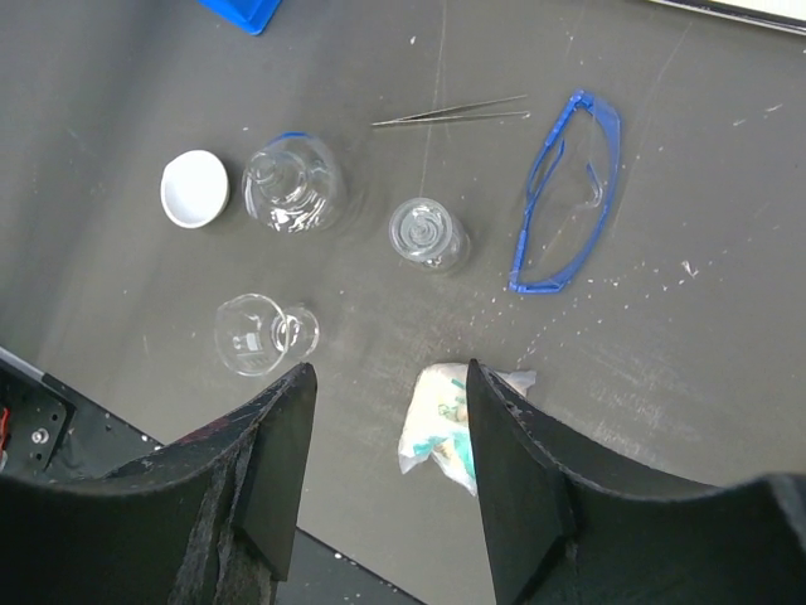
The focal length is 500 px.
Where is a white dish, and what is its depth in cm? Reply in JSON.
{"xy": [194, 189], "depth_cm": 41.7}
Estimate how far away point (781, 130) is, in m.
0.334
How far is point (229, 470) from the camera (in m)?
0.074
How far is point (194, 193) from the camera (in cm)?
41.7
